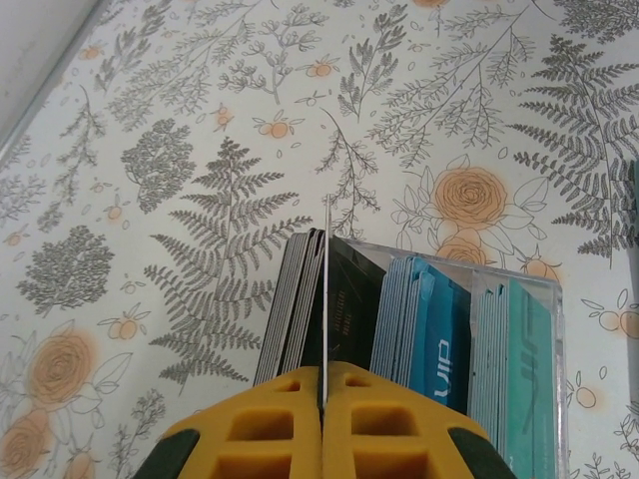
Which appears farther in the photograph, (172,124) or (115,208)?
(172,124)

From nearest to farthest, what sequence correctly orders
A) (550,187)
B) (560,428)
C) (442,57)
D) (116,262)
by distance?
(560,428) → (550,187) → (116,262) → (442,57)

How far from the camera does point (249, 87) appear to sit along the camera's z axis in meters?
0.285

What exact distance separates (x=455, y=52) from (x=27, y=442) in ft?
1.149

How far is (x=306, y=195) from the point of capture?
0.794 feet

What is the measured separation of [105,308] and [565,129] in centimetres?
29.4

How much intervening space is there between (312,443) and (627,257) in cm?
21.2

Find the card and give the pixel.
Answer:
[326, 270]

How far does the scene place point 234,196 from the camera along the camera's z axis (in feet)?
0.819

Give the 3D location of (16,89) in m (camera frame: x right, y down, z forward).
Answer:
(-0.272, -0.137, 0.354)

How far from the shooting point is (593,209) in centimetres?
21.1

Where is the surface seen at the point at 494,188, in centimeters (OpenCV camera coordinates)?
(10.3, -3.0, 22.5)

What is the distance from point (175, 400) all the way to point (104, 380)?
45 millimetres

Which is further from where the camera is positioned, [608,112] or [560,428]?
[608,112]

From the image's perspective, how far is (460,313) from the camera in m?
0.159

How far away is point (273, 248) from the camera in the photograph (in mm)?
231

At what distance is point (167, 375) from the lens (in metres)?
0.211

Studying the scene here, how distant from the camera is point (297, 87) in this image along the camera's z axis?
0.278m
